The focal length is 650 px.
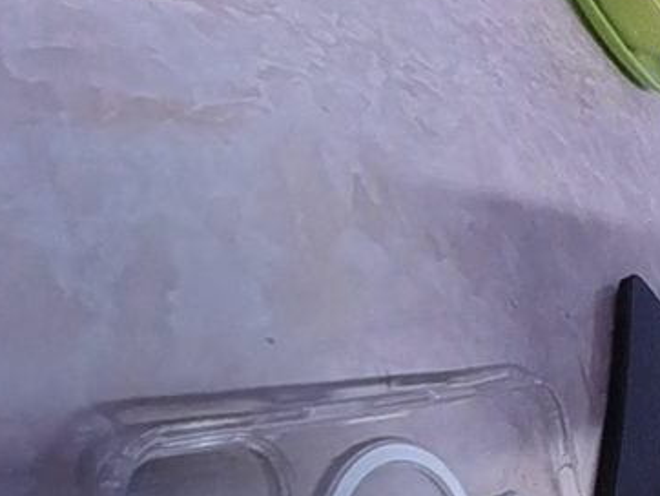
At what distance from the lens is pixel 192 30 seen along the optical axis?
0.18 m

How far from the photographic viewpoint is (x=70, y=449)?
4.37 inches

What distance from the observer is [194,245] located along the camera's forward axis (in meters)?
0.15

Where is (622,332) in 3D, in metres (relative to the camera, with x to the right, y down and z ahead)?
(0.127, 0.034, 0.259)

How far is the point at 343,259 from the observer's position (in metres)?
0.18

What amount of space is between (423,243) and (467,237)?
2.5 cm

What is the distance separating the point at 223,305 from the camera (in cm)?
14.7

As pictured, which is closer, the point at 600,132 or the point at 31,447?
the point at 31,447

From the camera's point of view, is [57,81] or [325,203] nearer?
[57,81]

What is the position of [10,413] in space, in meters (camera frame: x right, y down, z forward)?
(-0.059, 0.030, 0.107)

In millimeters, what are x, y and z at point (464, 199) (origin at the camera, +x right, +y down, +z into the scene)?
(48, -18, 230)

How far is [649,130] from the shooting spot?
0.45 meters

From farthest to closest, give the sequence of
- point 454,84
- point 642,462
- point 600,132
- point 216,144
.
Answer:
point 600,132, point 454,84, point 642,462, point 216,144

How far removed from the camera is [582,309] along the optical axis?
255 millimetres

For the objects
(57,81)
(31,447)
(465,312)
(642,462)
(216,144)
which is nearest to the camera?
(31,447)

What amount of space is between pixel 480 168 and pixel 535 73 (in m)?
0.12

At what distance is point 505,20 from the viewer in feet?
1.14

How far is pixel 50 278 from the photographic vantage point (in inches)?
4.86

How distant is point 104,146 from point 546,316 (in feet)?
0.55

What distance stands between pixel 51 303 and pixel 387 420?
89 mm

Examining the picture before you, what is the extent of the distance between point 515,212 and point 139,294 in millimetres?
165

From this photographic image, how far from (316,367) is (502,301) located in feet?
0.29

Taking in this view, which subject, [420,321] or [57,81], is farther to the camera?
[420,321]
